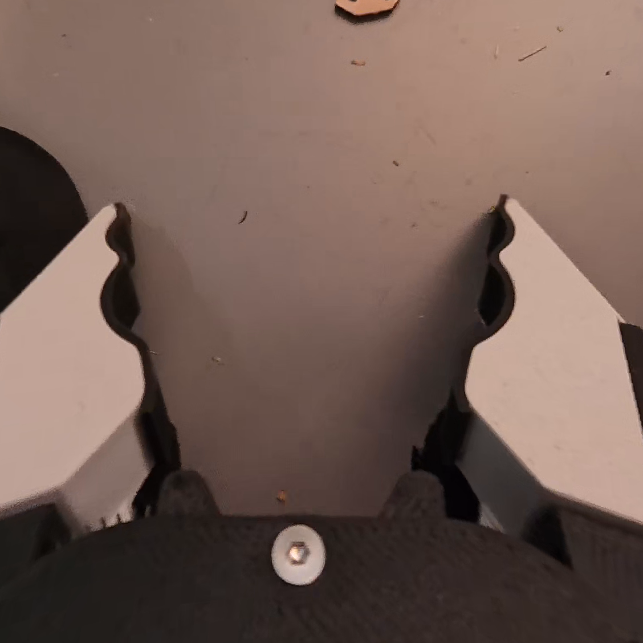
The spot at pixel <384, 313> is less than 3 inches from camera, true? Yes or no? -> No
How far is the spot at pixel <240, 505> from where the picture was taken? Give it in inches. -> Around 6 inches
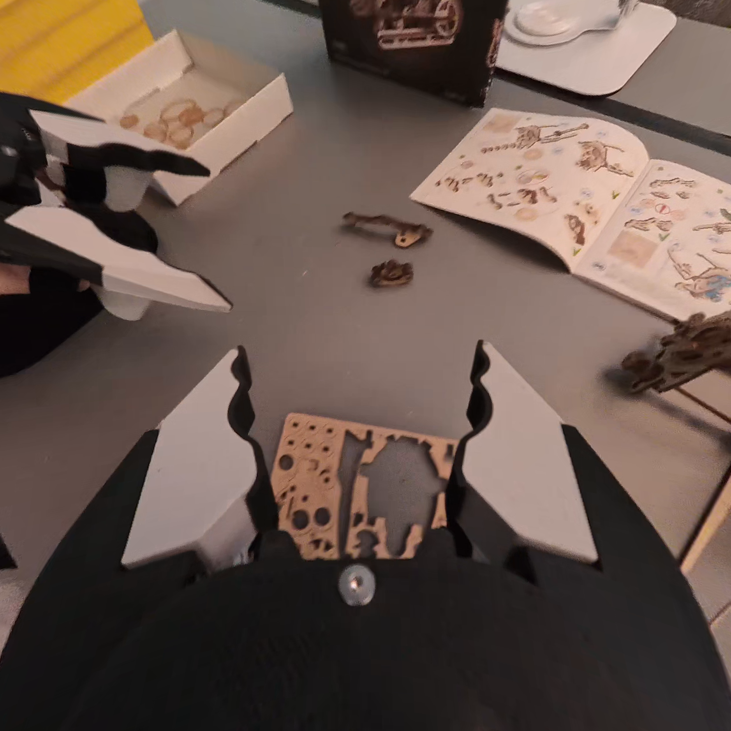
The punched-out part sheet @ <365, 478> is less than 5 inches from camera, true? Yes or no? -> No
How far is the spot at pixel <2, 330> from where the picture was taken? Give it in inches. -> Around 10 inches
